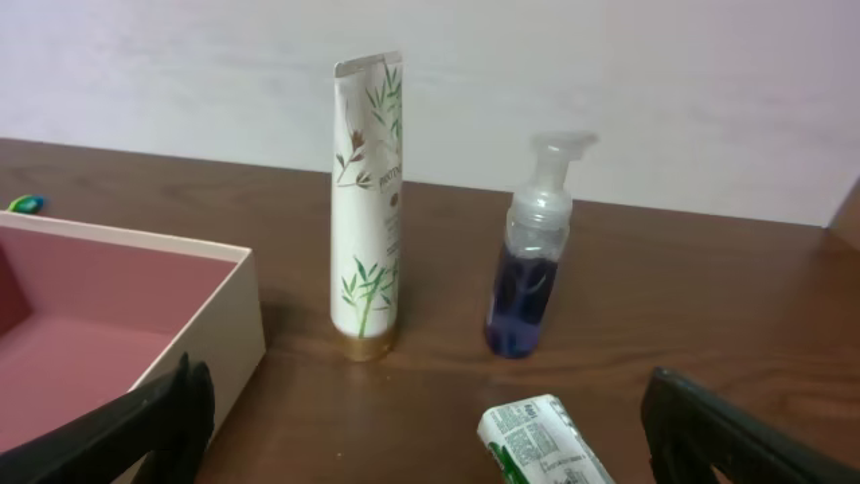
How far does the hand need to go straight ahead to be even with the blue pump bottle at (528, 256), in millimetres? A rough figure will do. Leave out the unit. 194
Are my fingertips within 340 millimetres of the green-white packet at (544, 442)? (yes/no) Yes.
